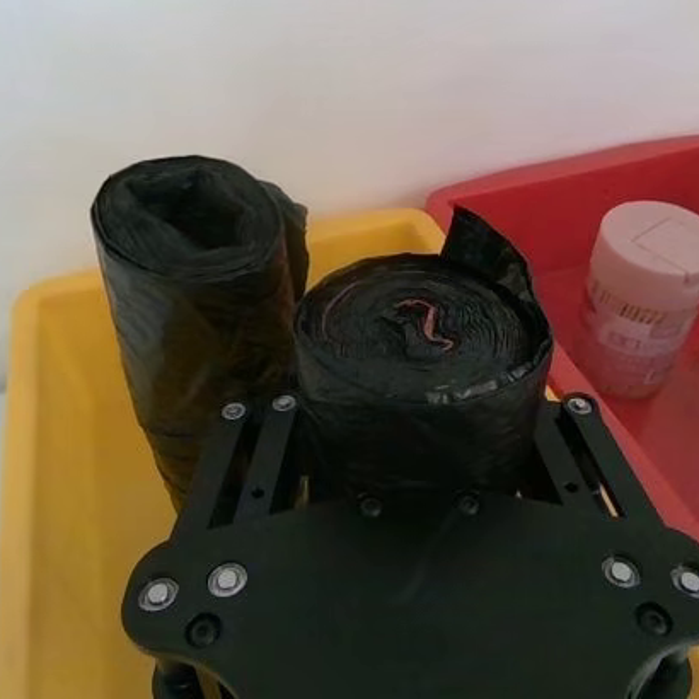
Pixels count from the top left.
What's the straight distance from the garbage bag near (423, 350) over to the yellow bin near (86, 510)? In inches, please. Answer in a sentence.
The actual distance between the garbage bag near (423, 350) and the yellow bin near (86, 510) is close to 7.6 in.
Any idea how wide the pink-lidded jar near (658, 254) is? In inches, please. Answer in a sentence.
The real-world width of the pink-lidded jar near (658, 254) is close to 1.9 in.
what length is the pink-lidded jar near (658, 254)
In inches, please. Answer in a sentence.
A ruler laid along the pink-lidded jar near (658, 254) would read about 3.7 in.
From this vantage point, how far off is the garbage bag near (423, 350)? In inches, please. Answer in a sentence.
The garbage bag near (423, 350) is at a depth of 5.1 in.
